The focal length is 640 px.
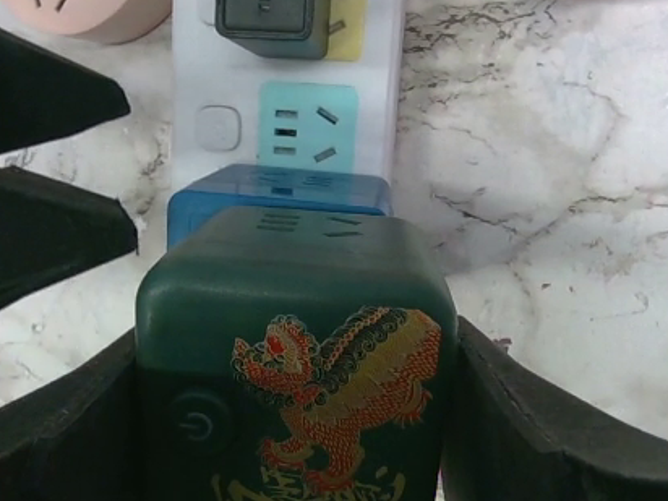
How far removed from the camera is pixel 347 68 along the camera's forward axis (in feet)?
0.69

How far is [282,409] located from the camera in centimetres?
10.9

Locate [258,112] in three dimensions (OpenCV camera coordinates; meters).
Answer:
(-0.026, -0.047, 0.219)

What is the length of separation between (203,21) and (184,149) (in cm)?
4.4

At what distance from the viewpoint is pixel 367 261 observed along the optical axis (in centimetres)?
11.3

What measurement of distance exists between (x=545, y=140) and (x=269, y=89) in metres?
0.10

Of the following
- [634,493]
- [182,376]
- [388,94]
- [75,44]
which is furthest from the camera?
[75,44]

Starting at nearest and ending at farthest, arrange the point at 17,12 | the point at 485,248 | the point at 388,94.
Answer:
the point at 388,94 < the point at 485,248 < the point at 17,12

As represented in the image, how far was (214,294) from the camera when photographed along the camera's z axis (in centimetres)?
10.7

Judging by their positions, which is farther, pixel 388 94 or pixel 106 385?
pixel 388 94

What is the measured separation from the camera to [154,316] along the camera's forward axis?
10.8 cm

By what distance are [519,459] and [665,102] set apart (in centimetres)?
16.8

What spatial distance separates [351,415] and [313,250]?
0.03m

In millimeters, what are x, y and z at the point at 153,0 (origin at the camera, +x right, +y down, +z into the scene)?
(-73, -101, 255)

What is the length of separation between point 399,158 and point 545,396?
0.16 metres

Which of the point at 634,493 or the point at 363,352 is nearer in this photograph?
the point at 634,493

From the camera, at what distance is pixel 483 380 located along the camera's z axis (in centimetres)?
10.1

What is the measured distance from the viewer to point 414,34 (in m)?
0.23

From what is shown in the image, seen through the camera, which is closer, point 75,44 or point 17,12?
point 17,12

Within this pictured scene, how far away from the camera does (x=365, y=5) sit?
0.21m

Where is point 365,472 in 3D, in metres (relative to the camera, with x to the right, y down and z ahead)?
(0.006, 0.039, 0.111)

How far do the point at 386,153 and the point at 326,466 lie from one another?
0.426ft

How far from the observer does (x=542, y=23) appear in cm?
21.6
